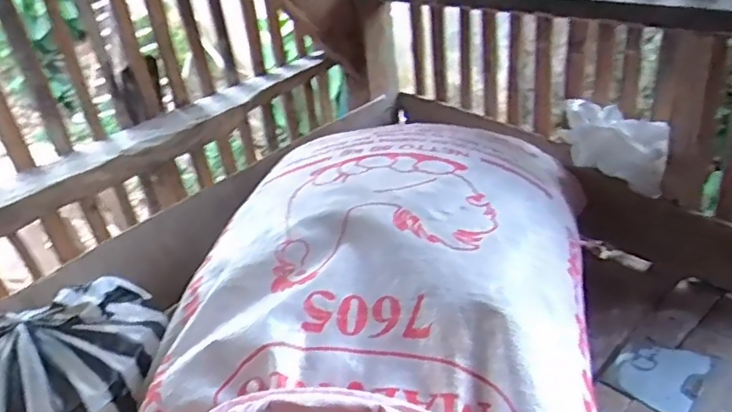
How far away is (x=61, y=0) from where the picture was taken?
2.895ft

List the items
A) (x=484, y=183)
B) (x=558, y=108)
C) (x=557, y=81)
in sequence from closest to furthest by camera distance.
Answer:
(x=484, y=183) → (x=558, y=108) → (x=557, y=81)

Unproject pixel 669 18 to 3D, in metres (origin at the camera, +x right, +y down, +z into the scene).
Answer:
(0.357, -0.220, 0.747)

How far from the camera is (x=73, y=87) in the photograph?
0.934 metres

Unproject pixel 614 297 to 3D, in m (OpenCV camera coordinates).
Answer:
(0.353, 0.130, 0.903)

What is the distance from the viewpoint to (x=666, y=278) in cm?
90.1

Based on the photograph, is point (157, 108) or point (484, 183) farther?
point (157, 108)

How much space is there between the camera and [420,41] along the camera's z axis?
1.125m

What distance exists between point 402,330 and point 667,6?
493 millimetres

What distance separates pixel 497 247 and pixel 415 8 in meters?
0.558

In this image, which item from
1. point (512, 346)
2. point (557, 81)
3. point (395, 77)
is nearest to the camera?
point (512, 346)

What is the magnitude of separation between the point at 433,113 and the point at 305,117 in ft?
0.818

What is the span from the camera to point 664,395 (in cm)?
74.4

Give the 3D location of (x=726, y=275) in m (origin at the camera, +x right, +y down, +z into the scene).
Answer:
(0.486, 0.094, 0.856)

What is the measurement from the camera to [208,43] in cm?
107.8

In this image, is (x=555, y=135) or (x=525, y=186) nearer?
(x=525, y=186)

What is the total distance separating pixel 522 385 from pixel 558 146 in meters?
0.537

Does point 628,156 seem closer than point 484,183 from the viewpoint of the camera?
No

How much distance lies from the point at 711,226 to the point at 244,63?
78.0cm

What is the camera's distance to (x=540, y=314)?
60.9cm

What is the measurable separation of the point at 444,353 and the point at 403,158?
28.9cm

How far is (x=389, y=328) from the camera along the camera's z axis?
24.61 inches

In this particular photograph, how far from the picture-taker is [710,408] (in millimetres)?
713
